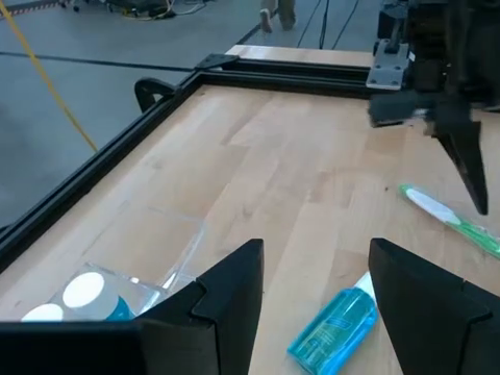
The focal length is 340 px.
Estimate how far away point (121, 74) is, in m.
2.67
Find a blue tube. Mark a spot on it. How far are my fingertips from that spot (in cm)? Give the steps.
Where the fingertips would meet: at (315, 249), depth ≈ 11.0 cm
Blue tube: at (335, 325), depth ≈ 23.8 cm
Ahead = object depth - fingertip depth = 23.8 - 11.0 = 12.8 cm
Right of the fingertips ≈ 2.7 cm
Down from the fingertips ≈ 7.6 cm
Distance = √(ahead² + right² + down²) = √(12.8² + 2.7² + 7.6²) = 15.1 cm
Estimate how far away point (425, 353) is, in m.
0.07
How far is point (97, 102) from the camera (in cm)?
235.7
